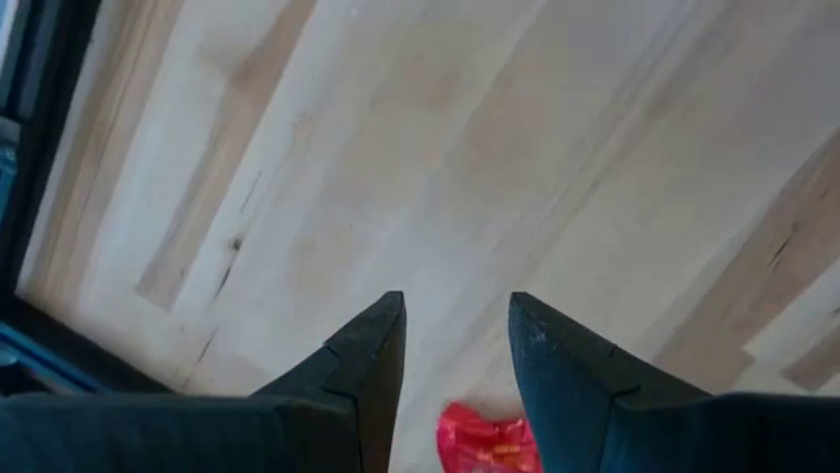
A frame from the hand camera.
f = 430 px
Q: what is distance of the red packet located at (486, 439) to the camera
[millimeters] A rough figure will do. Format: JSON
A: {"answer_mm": 231}
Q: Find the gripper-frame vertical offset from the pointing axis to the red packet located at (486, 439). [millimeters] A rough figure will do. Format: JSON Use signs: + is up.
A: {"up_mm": -126}
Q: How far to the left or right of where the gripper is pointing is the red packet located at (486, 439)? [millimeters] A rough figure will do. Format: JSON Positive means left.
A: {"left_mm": -24}
